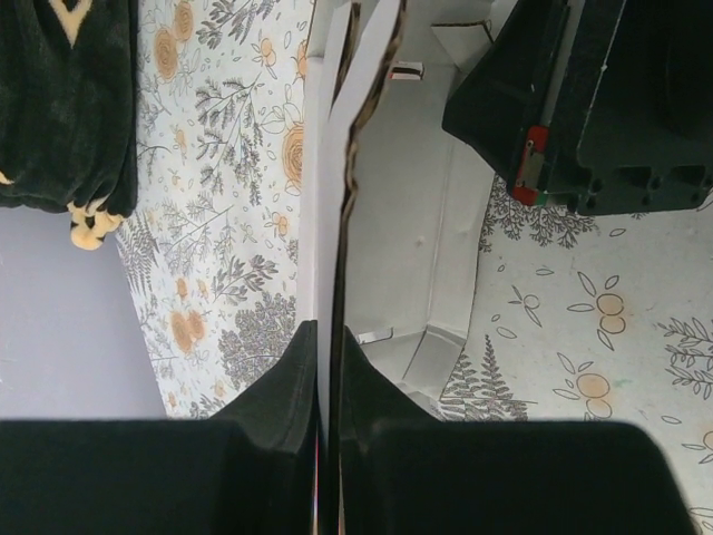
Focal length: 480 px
Is the surface at <72, 159> farther from the camera than the surface at <690, 341>?
A. Yes B. No
=> A
Say the depth of the surface at <589, 96>.
A. 19.3 centimetres B. 10.4 centimetres
=> B
Say how far the surface at <589, 96> is from the surface at <210, 64>.
A. 30.2 centimetres B. 13.9 centimetres C. 65.8 centimetres D. 6.4 centimetres
=> A
I'm wondering how far the surface at <143, 83> is from the surface at <72, 159>.
A. 20.2 centimetres B. 9.8 centimetres C. 14.1 centimetres
=> B
